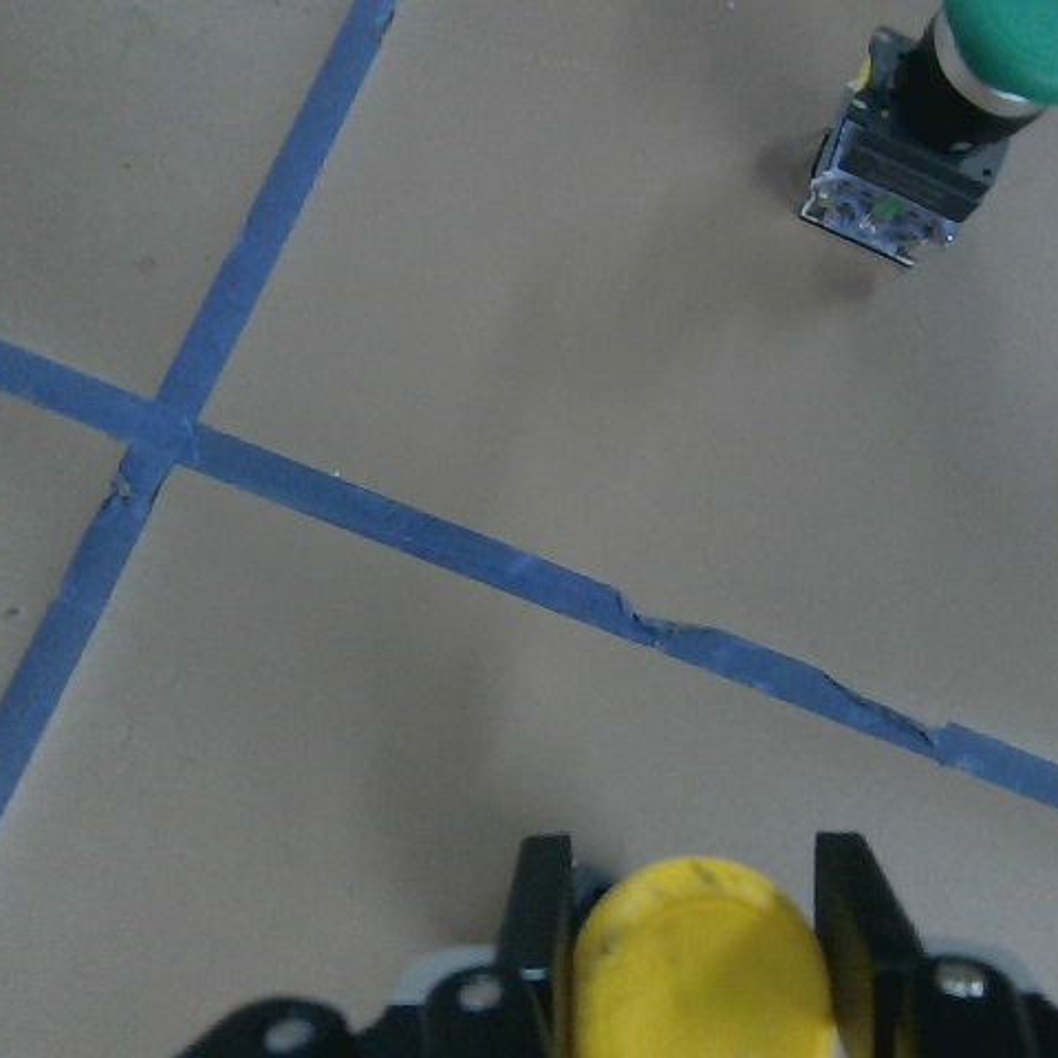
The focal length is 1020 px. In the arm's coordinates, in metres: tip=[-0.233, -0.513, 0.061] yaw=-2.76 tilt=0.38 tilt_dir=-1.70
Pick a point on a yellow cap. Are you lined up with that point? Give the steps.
Yellow cap: at (695, 959)
Spot straight below the gripper: (692, 904)
Gap right in the image ~ -0.003 m
Gap up in the image ~ -0.005 m
Image right, in the arm's axes = (cos(yaw), sin(yaw)) = (cos(-2.76), sin(-2.76)) = (-0.928, -0.372)
Image up, in the arm's axes = (-sin(yaw), cos(yaw)) = (0.372, -0.928)
Move = gap right * image right + gap up * image up = -0.003 * (-0.928, -0.372) + (-0.005) * (0.372, -0.928) = (0.001, 0.006) m
Target = tip + move = (-0.233, -0.513) + (0.001, 0.006) = (-0.232, -0.507) m
Distance to move = sqrt(0.001**2 + 0.006**2) = 0.006 m
Lined up (within 0.02 m)? 0.006 < 0.02, so yes
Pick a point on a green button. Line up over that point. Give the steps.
Green button: at (1048, 54)
Spot straight below the gripper: (692, 904)
Gap right in the image ~ 0.066 m
Gap up in the image ~ 0.145 m
Image right, in the arm's axes = (cos(yaw), sin(yaw)) = (cos(-2.76), sin(-2.76)) = (-0.928, -0.372)
Image up, in the arm's axes = (-sin(yaw), cos(yaw)) = (0.372, -0.928)
Move = gap right * image right + gap up * image up = 0.066 * (-0.928, -0.372) + 0.145 * (0.372, -0.928) = (-0.007, -0.159) m
Target = tip + move = (-0.233, -0.513) + (-0.007, -0.159) = (-0.240, -0.672) m
Distance to move = sqrt((-0.007)**2 + (-0.159)**2) = 0.159 m
Lined up to begin with (within 0.02 m)? 0.159 >= 0.02, so no
